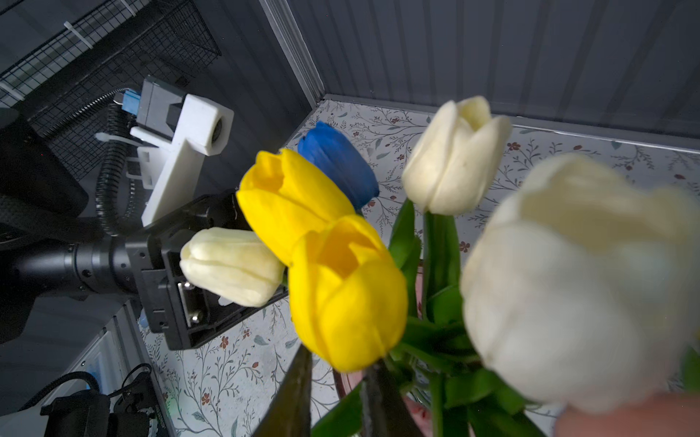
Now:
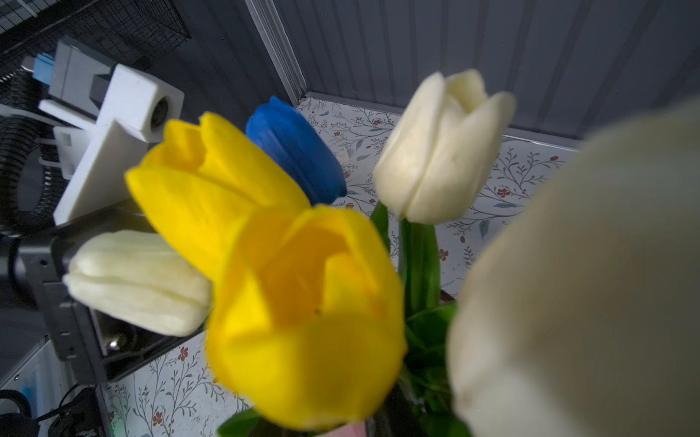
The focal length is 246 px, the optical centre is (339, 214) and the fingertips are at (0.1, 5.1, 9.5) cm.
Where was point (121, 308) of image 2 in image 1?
[219, 284]
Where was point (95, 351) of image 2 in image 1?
[182, 323]
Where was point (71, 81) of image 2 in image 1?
[153, 110]
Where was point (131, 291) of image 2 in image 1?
[227, 271]
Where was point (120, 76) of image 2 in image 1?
[189, 103]
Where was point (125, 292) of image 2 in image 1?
[223, 272]
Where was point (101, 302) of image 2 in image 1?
[206, 279]
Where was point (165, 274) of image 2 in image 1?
[249, 259]
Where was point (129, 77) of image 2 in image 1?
[196, 104]
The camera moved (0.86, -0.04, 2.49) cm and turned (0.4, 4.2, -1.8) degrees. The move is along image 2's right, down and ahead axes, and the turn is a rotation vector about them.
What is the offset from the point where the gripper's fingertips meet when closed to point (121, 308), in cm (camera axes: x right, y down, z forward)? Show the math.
In image 1: (219, 284)
Lens distortion: small
Corrected for the turn = (219, 284) rotated by (-0.4, -4.2, 1.8) degrees = (193, 284)
Shift in x = 193 - 121 = 72 px
Pixels from centre = 193 - 339 = -146 px
Depth = (focal length × move right - pixels from centre × move ahead) / shift = (246 × 0.86 - (-146) × 2.49) / 72 = (211.56 - (-363.54)) / 72 = 575.1 / 72 = 8.0 cm
Right of the camera ≈ -7.1 cm
Down from the camera ≈ 2.9 cm
Offset = (right, down, depth) - fingertips = (-7.1, 2.9, 8.0) - (0.1, 5.1, 9.5) = (-7.2, -2.2, -1.5) cm
Between the fingers? no
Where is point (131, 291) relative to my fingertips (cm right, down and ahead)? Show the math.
In image 1: (227, 271)
Lens distortion: small
Corrected for the turn = (227, 271) rotated by (-0.4, -4.2, 1.8) degrees = (202, 271)
Shift in x = 202 - 131 = 71 px
Pixels from centre = 202 - 339 = -137 px
Depth = (focal length × move right - pixels from centre × move ahead) / shift = (246 × 0.86 - (-137) × 2.49) / 71 = (211.56 - (-341.13)) / 71 = 552.69 / 71 = 7.8 cm
Right of the camera = (x - centre x) × depth / focal length = (131 - 339) × 7.8 / 246 = -6.6 cm
Down from the camera = (y - centre y) × depth / focal length = (291 - 214) × 7.8 / 246 = 2.4 cm
Offset = (right, down, depth) - fingertips = (-6.6, 2.4, 7.8) - (0.1, 5.1, 9.5) = (-6.7, -2.7, -1.7) cm
Between the fingers? no
